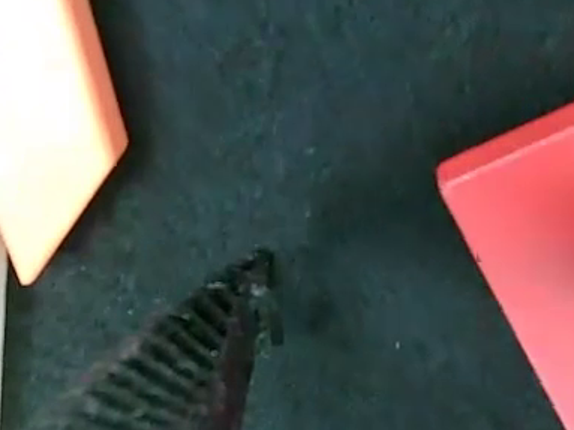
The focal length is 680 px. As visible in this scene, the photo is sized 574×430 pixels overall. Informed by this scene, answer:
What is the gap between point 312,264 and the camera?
136mm

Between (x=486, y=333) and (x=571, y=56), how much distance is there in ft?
0.20

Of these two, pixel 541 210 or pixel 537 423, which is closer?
pixel 541 210

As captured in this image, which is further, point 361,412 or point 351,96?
point 361,412

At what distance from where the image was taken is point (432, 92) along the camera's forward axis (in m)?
0.12

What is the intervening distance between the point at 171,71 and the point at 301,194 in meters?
0.03

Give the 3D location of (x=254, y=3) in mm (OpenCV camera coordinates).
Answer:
(-5, -34, 110)

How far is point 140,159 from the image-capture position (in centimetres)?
12.7

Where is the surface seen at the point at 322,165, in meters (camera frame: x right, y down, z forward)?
(0.007, -0.009, 0.124)

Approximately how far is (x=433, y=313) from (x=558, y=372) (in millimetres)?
28

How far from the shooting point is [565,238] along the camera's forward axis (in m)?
0.12

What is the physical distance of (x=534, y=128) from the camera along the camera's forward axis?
11.4 centimetres

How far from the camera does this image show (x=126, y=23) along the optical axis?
114mm

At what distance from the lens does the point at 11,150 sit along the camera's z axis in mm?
120

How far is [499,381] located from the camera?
147 mm

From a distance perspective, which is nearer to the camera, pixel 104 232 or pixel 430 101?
pixel 430 101

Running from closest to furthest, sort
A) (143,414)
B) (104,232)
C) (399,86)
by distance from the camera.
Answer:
1. (143,414)
2. (399,86)
3. (104,232)

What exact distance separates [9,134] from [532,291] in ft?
0.32

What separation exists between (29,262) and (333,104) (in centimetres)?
6.5

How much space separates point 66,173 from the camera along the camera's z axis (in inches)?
4.78

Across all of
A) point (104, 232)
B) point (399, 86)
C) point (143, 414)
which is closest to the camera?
point (143, 414)

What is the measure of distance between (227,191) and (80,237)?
3.2 centimetres

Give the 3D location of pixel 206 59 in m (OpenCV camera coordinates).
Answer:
(-0.014, -0.027, 0.115)
